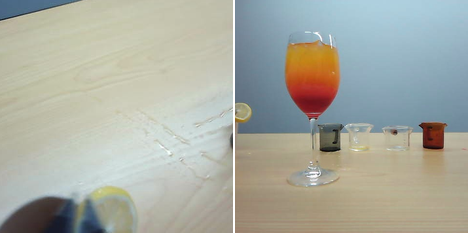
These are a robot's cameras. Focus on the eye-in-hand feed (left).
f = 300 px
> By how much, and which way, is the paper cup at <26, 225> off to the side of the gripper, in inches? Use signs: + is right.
-1.8
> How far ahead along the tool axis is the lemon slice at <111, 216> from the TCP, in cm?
6.4
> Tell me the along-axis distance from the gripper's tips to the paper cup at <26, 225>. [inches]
2.7
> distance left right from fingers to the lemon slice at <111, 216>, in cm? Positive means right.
1.2
